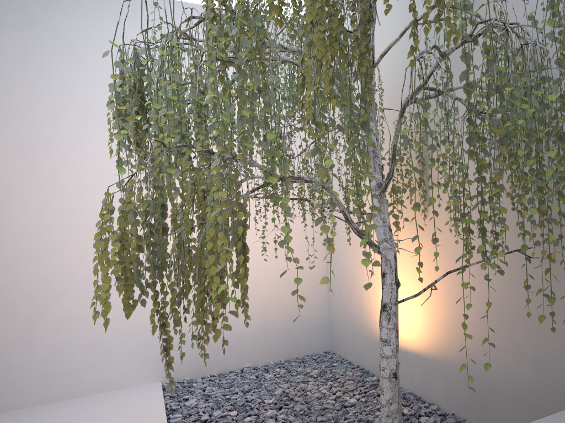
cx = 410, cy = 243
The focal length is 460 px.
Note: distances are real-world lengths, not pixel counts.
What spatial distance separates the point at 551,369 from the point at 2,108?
4.14 meters

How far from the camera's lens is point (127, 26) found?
12.3 ft

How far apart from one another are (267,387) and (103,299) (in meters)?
2.50

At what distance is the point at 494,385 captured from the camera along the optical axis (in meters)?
2.43

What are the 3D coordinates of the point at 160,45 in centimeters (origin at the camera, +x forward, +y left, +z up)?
(214, 118, 91)

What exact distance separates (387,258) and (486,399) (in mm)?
1026

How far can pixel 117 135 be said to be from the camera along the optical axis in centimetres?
129

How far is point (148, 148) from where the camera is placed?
2012mm

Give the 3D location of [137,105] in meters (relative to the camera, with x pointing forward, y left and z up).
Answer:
(1.89, 1.14, 0.56)

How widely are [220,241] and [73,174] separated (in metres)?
3.10

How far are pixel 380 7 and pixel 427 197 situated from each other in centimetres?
148

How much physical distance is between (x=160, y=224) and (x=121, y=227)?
6.6 inches

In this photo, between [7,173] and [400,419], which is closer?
[400,419]

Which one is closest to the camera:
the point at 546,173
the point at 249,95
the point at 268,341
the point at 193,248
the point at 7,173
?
the point at 546,173

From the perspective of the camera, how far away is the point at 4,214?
3.36 m

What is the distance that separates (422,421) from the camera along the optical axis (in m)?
2.69

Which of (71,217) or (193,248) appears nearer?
(193,248)

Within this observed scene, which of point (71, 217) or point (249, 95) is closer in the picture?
point (249, 95)

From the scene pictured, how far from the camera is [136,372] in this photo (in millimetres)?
3758

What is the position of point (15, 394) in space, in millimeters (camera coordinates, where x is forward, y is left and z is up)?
(3378, 2872, -1107)

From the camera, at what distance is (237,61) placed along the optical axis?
1.33m

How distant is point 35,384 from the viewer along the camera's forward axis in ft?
11.3

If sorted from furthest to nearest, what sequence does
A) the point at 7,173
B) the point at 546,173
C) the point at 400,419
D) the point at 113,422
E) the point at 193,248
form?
the point at 7,173, the point at 113,422, the point at 400,419, the point at 193,248, the point at 546,173
